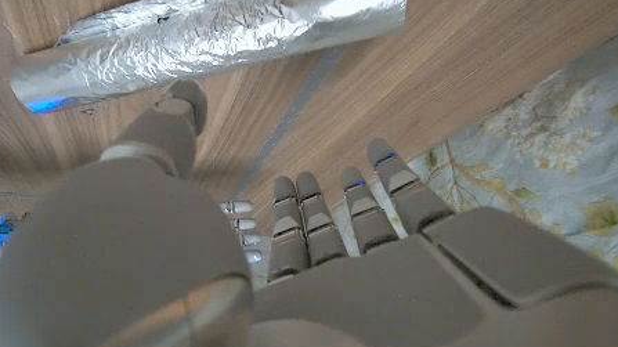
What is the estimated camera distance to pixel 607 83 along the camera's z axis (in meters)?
0.318

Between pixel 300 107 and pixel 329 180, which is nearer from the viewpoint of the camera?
pixel 300 107

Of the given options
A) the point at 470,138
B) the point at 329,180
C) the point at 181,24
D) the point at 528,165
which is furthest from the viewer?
the point at 329,180

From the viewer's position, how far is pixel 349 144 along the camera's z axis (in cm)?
46.0

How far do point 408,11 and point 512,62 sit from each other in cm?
15.6

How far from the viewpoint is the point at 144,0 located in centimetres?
22.0

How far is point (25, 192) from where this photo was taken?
451mm

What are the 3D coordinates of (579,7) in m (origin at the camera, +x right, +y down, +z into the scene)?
(0.240, -0.135, 0.292)

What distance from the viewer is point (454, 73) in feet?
1.149

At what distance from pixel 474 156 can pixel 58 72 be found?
0.471 m

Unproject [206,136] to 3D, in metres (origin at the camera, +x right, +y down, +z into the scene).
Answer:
(-0.132, -0.044, 0.388)

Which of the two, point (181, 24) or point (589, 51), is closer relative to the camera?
point (181, 24)

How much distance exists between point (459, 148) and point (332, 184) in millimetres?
223

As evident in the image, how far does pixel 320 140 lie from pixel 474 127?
8.55 inches

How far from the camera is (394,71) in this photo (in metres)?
0.332

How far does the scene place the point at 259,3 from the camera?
212 millimetres

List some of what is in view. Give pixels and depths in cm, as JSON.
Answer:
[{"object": "foil packet", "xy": [219, 26], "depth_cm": 21.4}]

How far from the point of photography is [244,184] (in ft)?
1.762
